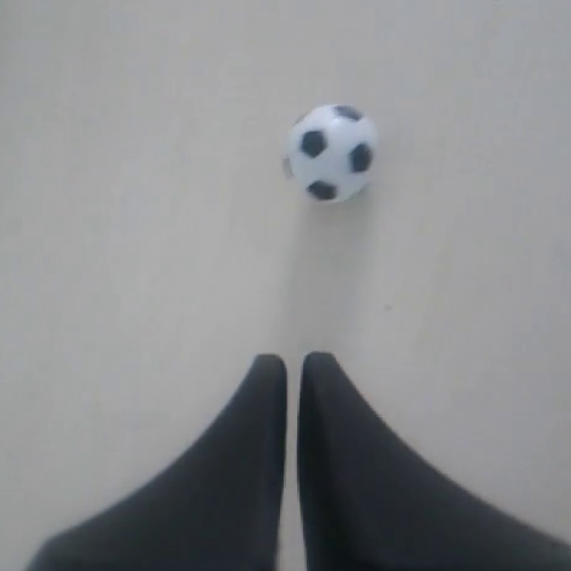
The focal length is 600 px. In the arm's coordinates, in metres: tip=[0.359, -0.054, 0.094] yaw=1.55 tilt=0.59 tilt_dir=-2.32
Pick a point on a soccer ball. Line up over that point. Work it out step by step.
Soccer ball: pixel (330, 143)
Going straight down, the gripper lands at: (435, 359)
Gap right in the image ≈ -0.027 m
Gap up in the image ≈ 0.075 m
Image right, in the arm's axes = (cos(yaw), sin(yaw)) = (cos(1.55), sin(1.55)) = (0.021, 1.000)
Image up, in the arm's axes = (-sin(yaw), cos(yaw)) = (-1.000, 0.021)
Move = gap right × image right + gap up × image up = -0.027 × (0.021, 1.000) + 0.075 × (-1.000, 0.021) = (-0.076, -0.025) m
Goal = tip + move = (0.359, -0.054) + (-0.076, -0.025) = (0.283, -0.079) m
Distance to move = √((-0.076)² + (-0.025)²) = 0.080 m
Lined up to begin with (within 0.02 m)? 0.080 ≥ 0.02, so no
